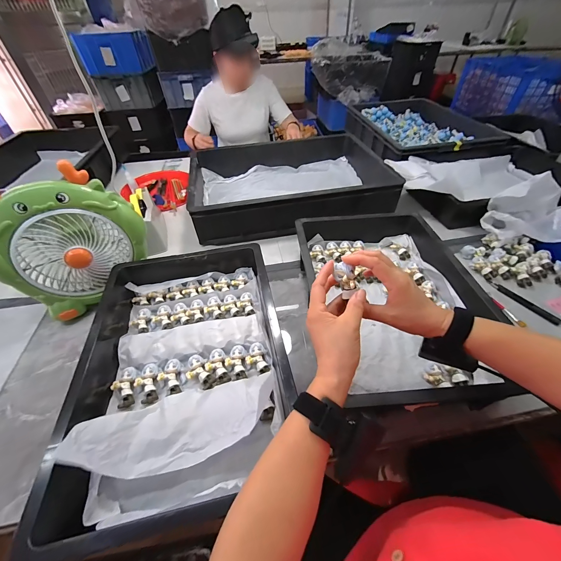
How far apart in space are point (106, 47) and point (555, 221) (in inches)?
96.49

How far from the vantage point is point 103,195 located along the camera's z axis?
46.2cm

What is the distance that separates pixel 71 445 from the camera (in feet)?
0.997

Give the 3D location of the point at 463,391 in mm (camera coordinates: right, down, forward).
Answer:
(241, 145, 341)

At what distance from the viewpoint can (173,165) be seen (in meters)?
1.078

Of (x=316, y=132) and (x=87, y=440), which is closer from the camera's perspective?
(x=87, y=440)

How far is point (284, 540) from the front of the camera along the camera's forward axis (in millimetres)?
222

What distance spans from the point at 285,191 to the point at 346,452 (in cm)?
78.3

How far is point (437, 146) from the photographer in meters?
0.853

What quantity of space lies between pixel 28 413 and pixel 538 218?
44.05 inches

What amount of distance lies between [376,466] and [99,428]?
845 mm

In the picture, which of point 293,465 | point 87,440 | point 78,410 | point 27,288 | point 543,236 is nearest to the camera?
point 293,465

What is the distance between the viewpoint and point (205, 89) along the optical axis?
3.799 ft

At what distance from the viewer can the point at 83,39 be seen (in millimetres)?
1613

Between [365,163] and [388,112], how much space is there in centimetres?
48.1

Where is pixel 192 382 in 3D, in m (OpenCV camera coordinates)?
(-0.150, 0.173, 0.440)

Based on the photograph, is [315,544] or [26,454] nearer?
[26,454]

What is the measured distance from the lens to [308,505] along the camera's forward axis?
0.243 metres

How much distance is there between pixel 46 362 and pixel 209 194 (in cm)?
61.4

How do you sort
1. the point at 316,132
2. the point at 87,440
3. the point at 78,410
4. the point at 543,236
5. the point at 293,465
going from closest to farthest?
the point at 293,465
the point at 87,440
the point at 78,410
the point at 543,236
the point at 316,132

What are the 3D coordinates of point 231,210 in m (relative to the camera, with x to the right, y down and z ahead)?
(-0.123, -0.176, 0.657)

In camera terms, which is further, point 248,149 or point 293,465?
point 248,149

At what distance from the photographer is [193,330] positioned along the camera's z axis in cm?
47.8
